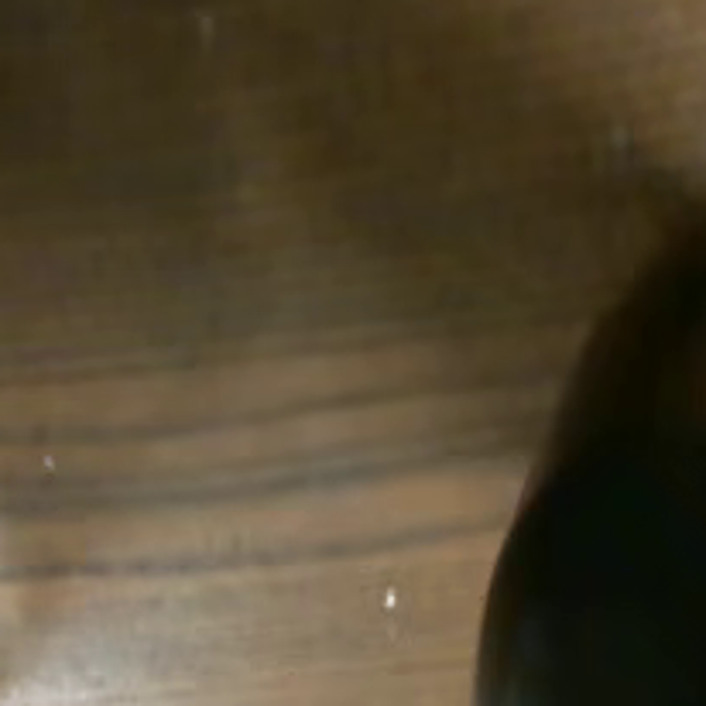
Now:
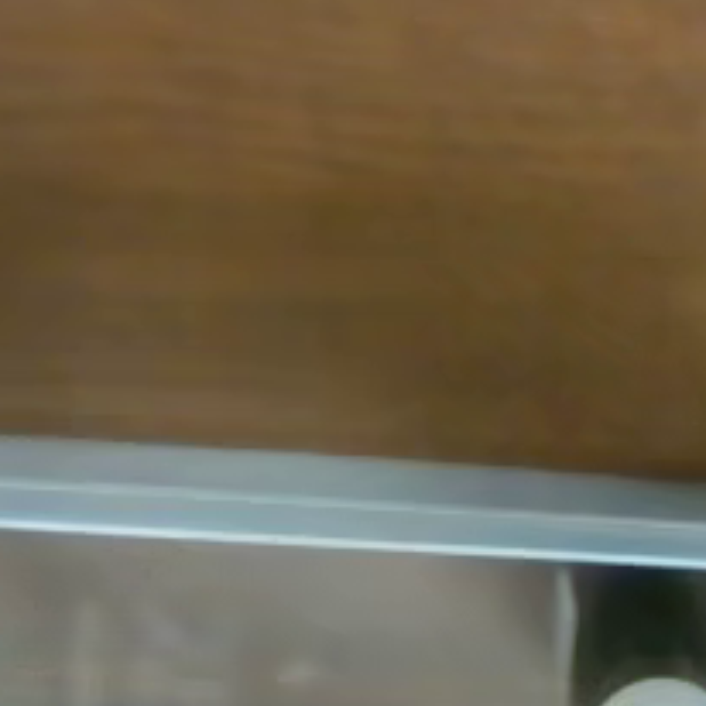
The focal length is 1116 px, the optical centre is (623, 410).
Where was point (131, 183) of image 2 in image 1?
out of view
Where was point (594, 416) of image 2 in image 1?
out of view
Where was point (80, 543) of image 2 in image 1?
out of view
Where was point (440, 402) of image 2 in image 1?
out of view
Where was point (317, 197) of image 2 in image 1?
out of view
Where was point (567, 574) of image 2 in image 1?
out of view
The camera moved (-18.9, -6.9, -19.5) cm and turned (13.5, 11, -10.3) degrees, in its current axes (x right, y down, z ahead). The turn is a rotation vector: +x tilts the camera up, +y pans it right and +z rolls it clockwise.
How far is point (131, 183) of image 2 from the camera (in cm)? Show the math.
Same point in image 1: out of view, so can't triangulate
Depth by eye ≈ 28.3 cm
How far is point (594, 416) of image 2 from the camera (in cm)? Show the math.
Same point in image 1: out of view, so can't triangulate
Depth by eye ≈ 30.0 cm
